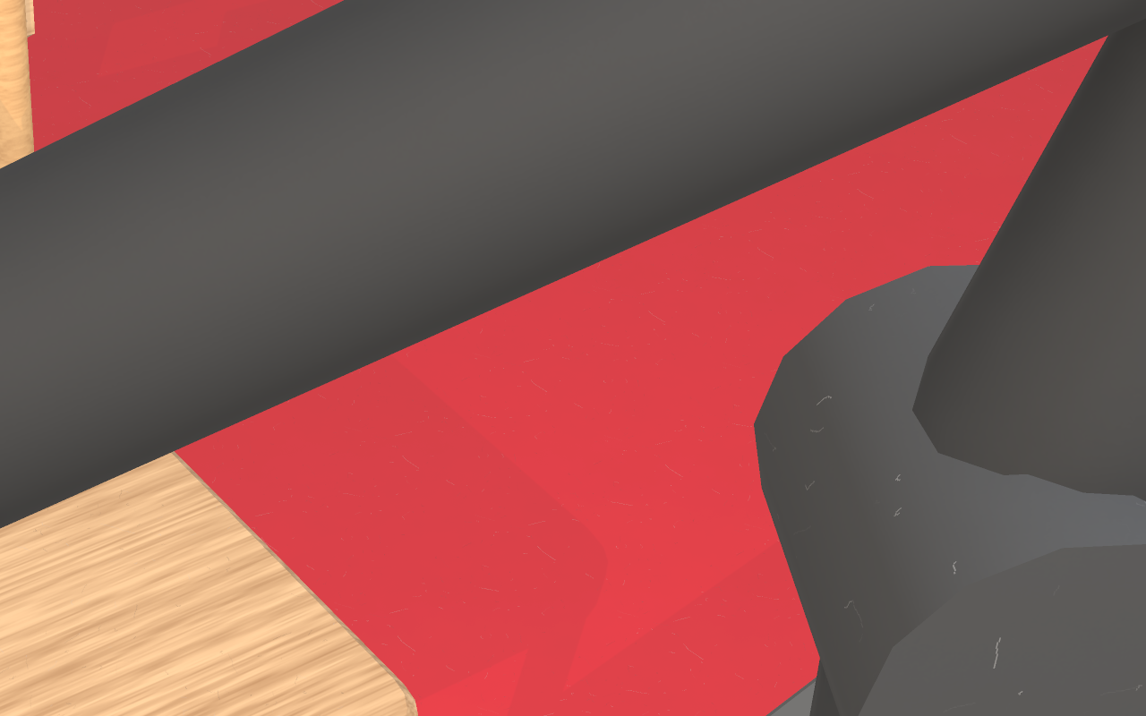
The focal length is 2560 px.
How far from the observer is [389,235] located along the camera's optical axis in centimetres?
38.9

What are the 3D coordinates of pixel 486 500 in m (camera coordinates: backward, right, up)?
(-2.179, -0.074, -0.122)

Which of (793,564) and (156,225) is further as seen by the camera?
(793,564)

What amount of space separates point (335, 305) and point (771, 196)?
7.285 feet

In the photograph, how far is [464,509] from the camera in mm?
2168

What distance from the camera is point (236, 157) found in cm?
39.2

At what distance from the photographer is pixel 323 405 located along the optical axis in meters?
2.268

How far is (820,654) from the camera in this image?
451mm

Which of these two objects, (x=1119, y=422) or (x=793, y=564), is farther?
(x=793, y=564)

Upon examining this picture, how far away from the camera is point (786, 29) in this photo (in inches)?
14.56

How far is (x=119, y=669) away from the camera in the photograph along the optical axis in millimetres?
1331

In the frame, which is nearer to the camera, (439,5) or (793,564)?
(439,5)

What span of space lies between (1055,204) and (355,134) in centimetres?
11.2

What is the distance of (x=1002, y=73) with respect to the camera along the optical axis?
383 mm

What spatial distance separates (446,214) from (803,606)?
0.117 m

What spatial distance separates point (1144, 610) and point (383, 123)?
0.480 feet

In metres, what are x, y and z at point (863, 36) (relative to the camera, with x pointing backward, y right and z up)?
(-0.369, 0.042, 0.047)

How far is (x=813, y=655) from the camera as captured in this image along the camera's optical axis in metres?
2.054

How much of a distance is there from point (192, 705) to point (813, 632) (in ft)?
2.957

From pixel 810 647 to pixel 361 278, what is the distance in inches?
67.00

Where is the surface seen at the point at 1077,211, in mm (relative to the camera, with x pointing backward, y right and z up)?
(-402, 79, 23)
